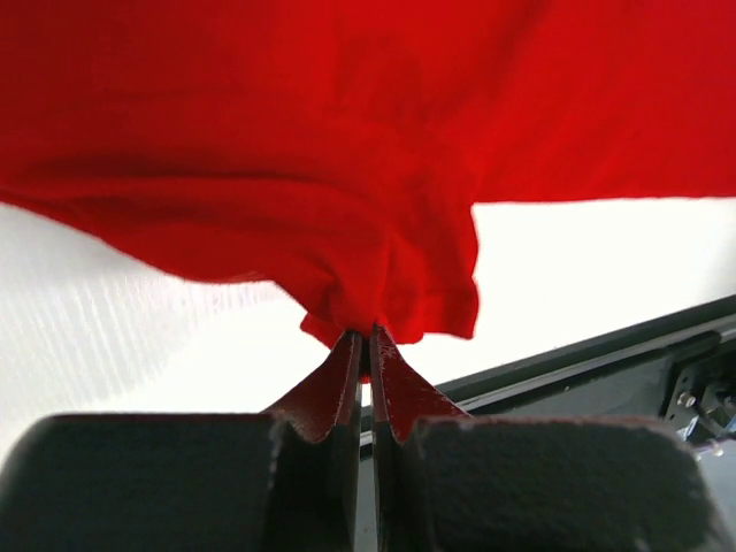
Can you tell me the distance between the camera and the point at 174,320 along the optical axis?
0.627ft

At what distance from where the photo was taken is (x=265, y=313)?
0.207 m

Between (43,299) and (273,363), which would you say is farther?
(273,363)

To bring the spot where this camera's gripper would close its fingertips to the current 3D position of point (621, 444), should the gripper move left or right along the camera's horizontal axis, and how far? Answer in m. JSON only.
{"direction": "right", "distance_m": 0.020}

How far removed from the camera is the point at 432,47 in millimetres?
186

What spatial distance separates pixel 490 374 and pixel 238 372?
16.0cm

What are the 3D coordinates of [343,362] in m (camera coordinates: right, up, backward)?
(-0.007, -0.019, -0.107)

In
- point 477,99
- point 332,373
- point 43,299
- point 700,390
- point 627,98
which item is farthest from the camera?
point 700,390

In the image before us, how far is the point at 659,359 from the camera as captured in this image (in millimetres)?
362

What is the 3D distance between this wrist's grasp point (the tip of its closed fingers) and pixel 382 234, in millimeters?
69

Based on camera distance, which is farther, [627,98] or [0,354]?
[627,98]

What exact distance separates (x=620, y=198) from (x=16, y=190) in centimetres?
29.7

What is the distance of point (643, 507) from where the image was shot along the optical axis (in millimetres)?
30

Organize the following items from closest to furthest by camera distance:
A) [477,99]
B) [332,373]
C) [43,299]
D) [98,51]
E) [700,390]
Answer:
[332,373]
[98,51]
[43,299]
[477,99]
[700,390]

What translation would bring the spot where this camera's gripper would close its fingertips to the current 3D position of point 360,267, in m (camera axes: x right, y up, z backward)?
(-0.003, 0.024, -0.049)

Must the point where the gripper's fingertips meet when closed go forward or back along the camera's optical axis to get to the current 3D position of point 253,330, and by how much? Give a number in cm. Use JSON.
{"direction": "forward", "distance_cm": 5.9}

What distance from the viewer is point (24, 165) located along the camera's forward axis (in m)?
0.144

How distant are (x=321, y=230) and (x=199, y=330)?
0.069 meters

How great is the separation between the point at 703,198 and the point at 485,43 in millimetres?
217

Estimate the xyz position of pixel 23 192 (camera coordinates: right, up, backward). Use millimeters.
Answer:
(-113, 30, -145)

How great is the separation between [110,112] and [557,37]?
0.189 metres

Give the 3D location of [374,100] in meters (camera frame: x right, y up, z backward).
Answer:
(0.001, 0.076, -0.187)

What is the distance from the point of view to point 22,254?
159 mm

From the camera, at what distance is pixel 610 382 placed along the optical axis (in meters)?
0.346

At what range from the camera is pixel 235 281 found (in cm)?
19.2

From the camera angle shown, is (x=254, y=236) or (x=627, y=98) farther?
(x=627, y=98)

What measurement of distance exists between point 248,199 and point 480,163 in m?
0.110
